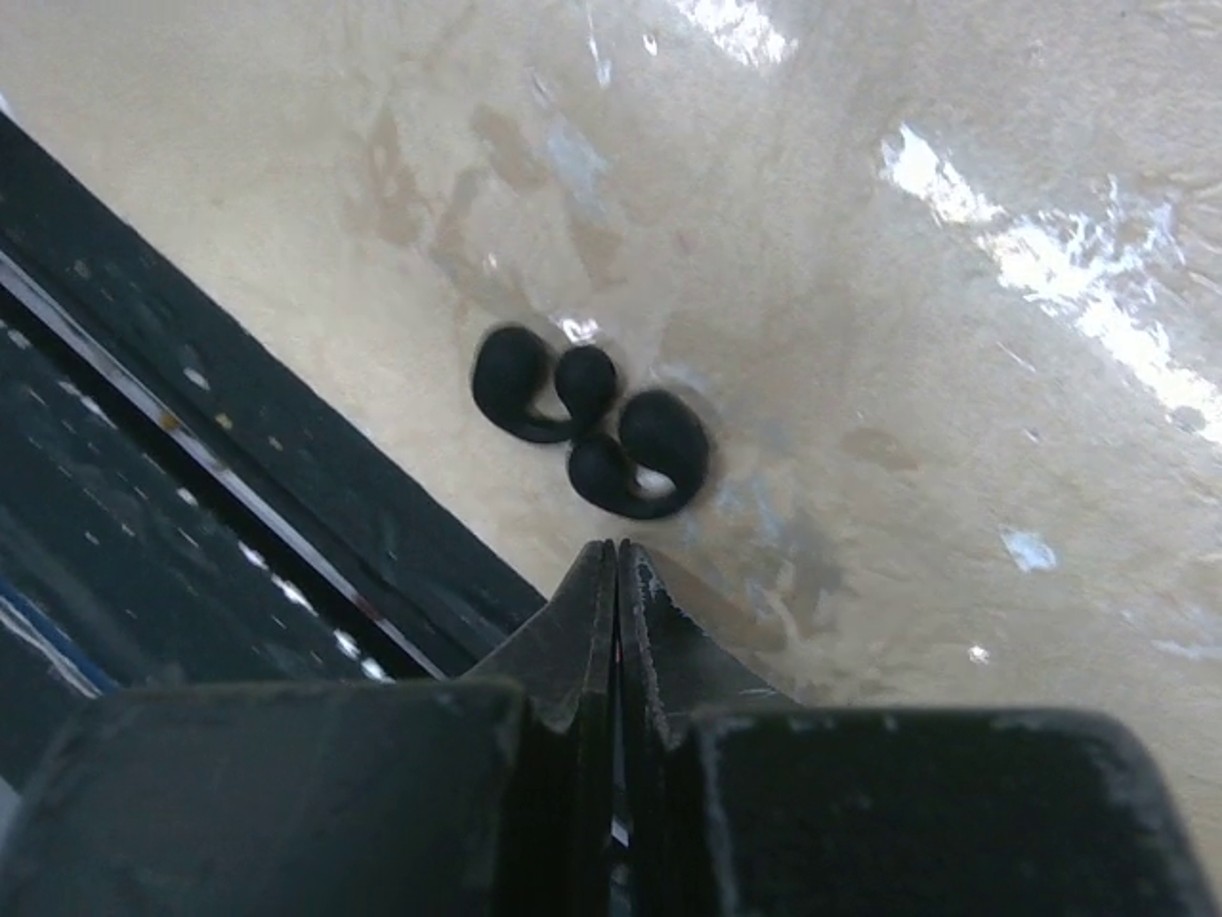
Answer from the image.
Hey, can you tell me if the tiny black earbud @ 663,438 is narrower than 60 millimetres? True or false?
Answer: true
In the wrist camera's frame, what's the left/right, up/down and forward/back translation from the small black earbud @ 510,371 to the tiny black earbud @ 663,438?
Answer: 29 millimetres right; 13 millimetres down; 1 millimetre back
